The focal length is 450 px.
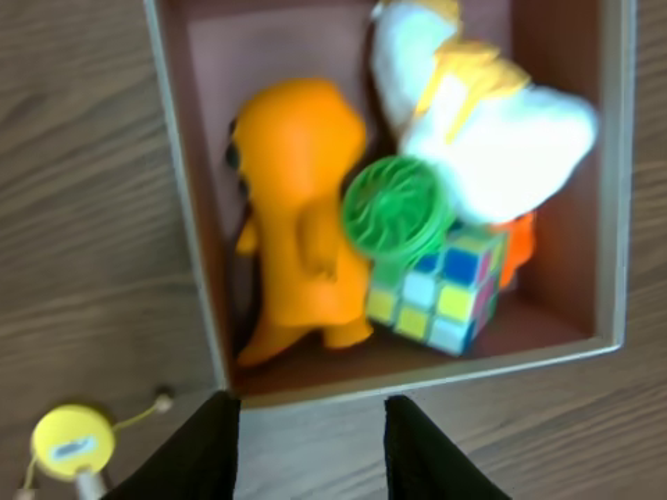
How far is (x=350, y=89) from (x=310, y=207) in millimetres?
92

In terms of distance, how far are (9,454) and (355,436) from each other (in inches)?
9.17

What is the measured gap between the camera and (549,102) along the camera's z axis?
21.0cm

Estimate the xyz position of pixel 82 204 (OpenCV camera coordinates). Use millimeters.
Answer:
(-149, -27, 261)

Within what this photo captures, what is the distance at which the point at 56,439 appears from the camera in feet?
0.920

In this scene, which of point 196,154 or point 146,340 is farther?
point 146,340

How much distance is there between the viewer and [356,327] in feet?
0.778

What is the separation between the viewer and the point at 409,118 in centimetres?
22.1

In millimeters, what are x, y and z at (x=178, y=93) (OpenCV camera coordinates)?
(-66, -66, 188)

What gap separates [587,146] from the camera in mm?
212

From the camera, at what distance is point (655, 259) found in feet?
1.049

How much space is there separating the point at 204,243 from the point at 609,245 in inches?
7.45

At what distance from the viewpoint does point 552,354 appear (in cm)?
22.5

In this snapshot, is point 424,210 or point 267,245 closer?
point 424,210

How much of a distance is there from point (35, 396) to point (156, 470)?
0.937 ft

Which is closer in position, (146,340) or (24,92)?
(24,92)

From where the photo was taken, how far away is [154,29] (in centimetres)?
16.5

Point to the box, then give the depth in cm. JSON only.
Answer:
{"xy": [191, 209], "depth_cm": 18.0}
